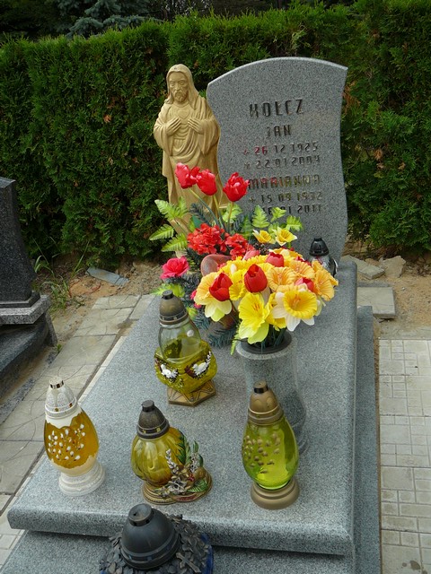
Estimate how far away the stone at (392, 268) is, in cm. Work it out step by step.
Endpoints: (379, 264), (406, 264)
Physical size ≈ 13.3 cm
Apparent size = 406 - 379 = 27 px
Focal length ≈ 580 px
Distance from the camera = focal length · physical size / apparent size = 580 · 13.3 / 27 = 285.7 cm
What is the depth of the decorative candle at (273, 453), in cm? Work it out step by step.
Endpoints: (265, 383), (265, 509)
Physical size ≈ 28.8 cm
Apparent size = 509 - 383 = 126 px
Distance from the camera = focal length · physical size / apparent size = 580 · 28.8 / 126 = 132.6 cm
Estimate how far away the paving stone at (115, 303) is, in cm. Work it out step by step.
Endpoints: (94, 303), (137, 300)
Physical size ≈ 24.6 cm
Apparent size = √((137 - 94)² + (303 - 300)²) = 43 px
Distance from the camera = focal length · physical size / apparent size = 580 · 24.6 / 43 = 331.8 cm
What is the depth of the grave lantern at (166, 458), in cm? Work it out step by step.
Endpoints: (144, 401), (185, 502)
Physical size ≈ 26.3 cm
Apparent size = √((185 - 144)² + (502 - 401)²) = 109 px
Distance from the camera = focal length · physical size / apparent size = 580 · 26.3 / 109 = 139.9 cm
